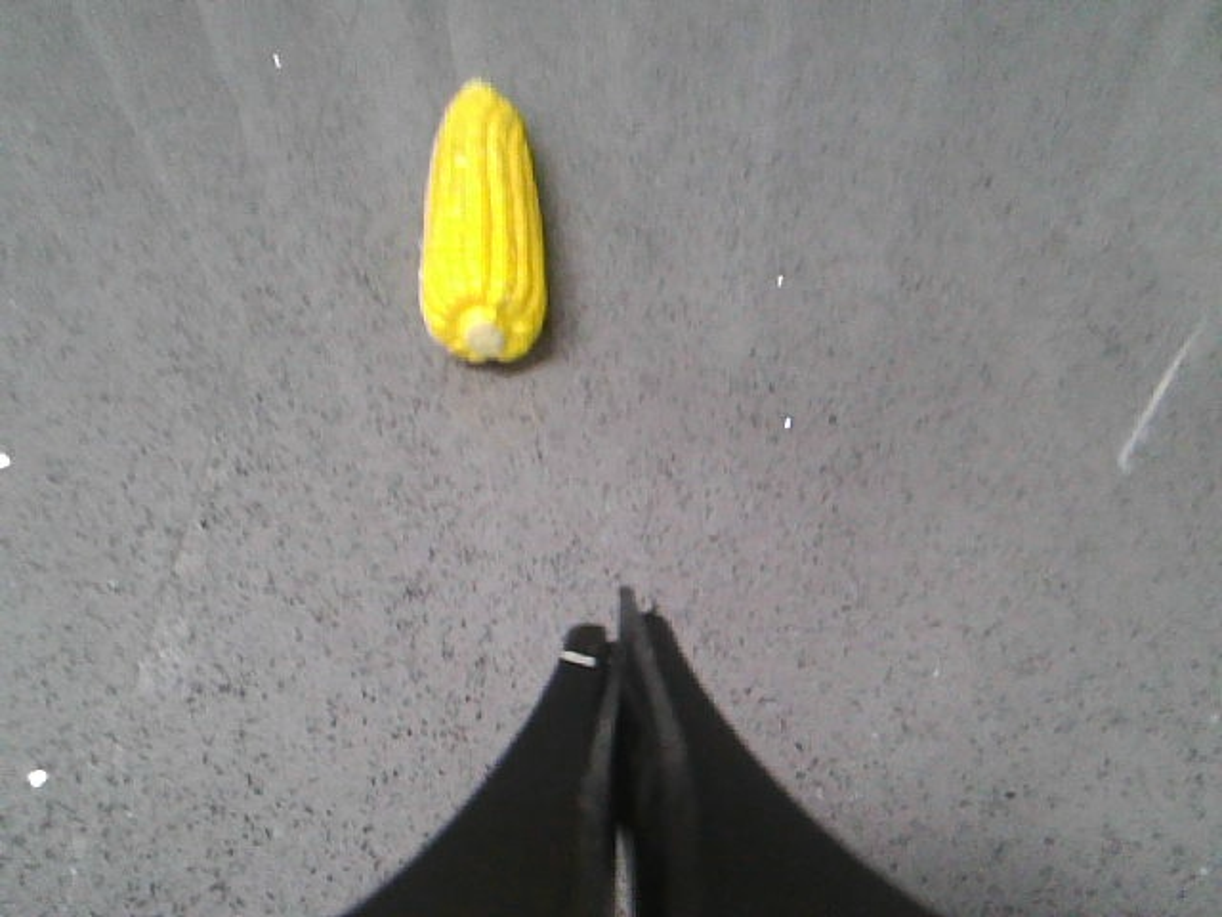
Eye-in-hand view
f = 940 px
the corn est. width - 4.8 cm
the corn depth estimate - 36.3 cm
